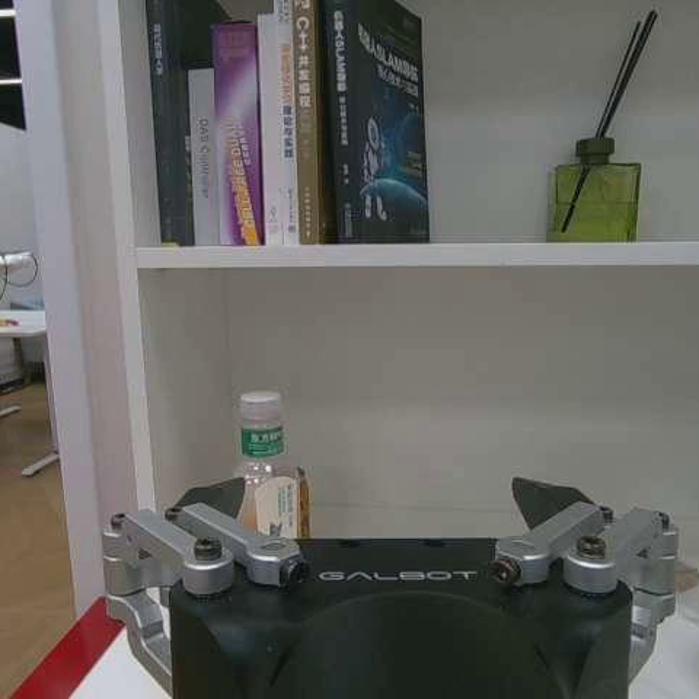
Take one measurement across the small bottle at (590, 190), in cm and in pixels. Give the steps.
Physical span ≈ 8.9 cm
Edges: (555, 188), (638, 193)
Span in pixels = √((638 − 555)² + (193 − 188)²) = 83 px
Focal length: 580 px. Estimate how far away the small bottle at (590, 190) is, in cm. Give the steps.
Depth = focal length × physical span / span in pixels = 580 × 8.9 / 83 = 62.2 cm
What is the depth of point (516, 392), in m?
0.728
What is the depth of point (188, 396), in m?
0.621
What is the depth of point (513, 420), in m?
0.734
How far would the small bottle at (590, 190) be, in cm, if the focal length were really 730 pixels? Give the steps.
Depth = focal length × physical span / span in pixels = 730 × 8.9 / 83 = 78.3 cm
